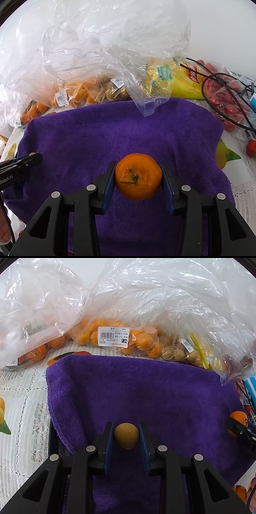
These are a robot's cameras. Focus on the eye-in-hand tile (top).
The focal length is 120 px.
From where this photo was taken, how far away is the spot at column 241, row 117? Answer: 5.1 inches.
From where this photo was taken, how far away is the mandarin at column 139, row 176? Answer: 3.4 inches.
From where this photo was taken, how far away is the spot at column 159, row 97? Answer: 6.8 inches.
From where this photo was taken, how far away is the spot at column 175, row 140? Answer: 5.9 inches.
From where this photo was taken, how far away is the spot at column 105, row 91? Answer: 9.3 inches.
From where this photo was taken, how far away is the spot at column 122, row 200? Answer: 4.8 inches.
